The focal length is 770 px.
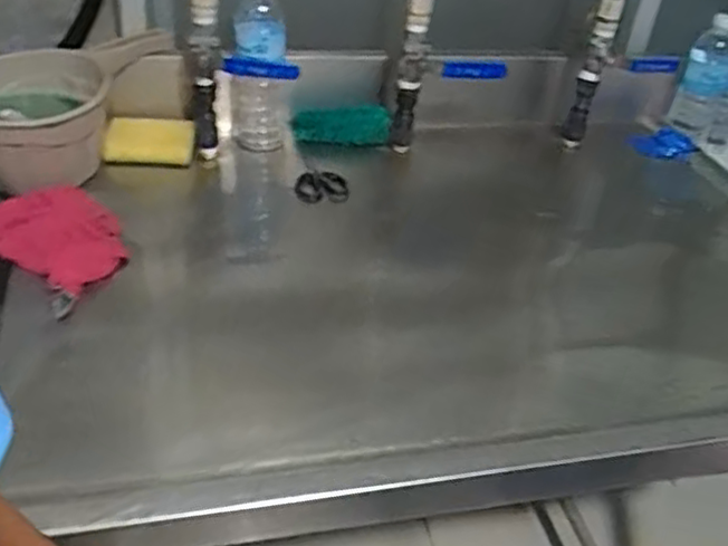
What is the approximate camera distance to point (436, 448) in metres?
0.592

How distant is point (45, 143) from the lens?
78.8 centimetres

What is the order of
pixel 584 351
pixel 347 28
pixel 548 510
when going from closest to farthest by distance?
pixel 584 351 → pixel 347 28 → pixel 548 510

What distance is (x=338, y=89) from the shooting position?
958 mm

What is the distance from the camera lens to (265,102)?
92.7 cm

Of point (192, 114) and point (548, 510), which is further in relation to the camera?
point (548, 510)

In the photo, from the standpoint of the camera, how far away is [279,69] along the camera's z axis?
851 millimetres

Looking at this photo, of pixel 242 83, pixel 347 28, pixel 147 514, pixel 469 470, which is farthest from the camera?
pixel 347 28

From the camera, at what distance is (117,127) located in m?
0.901

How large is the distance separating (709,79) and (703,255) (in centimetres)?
30.0

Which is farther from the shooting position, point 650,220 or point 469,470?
point 650,220

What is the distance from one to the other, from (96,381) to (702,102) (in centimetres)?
88.3

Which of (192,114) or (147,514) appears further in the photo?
(192,114)

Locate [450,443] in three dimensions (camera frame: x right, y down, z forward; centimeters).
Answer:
(6.8, 13.4, 60.0)

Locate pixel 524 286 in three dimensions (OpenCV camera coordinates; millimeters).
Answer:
(165, 14, 792)

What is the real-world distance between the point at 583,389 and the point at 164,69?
612mm

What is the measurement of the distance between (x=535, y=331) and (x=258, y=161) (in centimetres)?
41.9

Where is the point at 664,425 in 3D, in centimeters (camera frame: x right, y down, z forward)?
(24.6, 12.5, 62.5)

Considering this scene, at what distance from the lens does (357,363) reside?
69.3 cm

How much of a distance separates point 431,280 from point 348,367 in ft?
0.488

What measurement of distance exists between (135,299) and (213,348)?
0.097 meters

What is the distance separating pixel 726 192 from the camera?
0.925 metres

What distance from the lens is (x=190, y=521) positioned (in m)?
0.530
